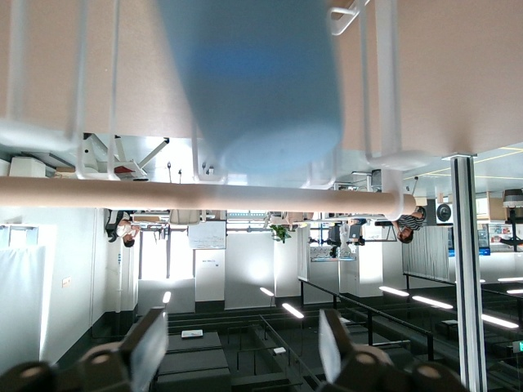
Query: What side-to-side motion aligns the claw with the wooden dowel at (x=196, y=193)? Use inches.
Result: 0.9 in left.
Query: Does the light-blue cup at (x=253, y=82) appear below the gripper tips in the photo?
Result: No.
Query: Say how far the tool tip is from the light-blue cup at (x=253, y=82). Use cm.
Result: 11.6 cm.
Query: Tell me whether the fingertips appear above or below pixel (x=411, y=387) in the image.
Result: Above.
